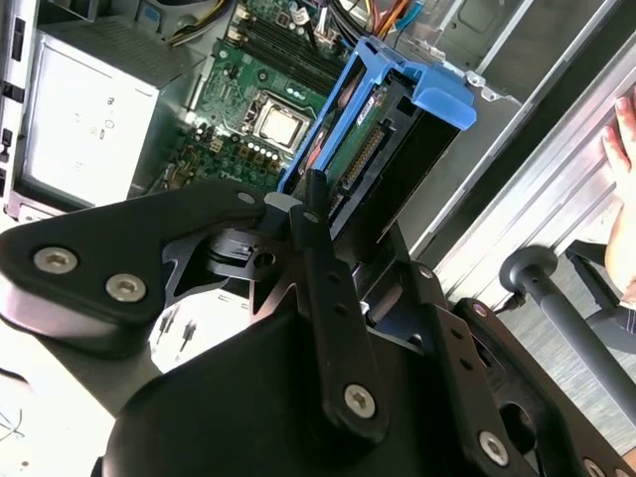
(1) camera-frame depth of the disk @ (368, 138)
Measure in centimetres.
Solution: About 13.2 centimetres.
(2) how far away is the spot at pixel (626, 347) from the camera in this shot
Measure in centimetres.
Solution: Estimated at 78.8 centimetres.
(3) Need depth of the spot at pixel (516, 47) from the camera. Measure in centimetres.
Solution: It's 35.9 centimetres away.
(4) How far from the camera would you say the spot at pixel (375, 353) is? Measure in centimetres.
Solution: It's roughly 8.7 centimetres from the lens.
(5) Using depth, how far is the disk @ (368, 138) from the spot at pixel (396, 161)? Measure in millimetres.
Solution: Approximately 12 millimetres.
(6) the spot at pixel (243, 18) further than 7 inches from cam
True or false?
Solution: True.
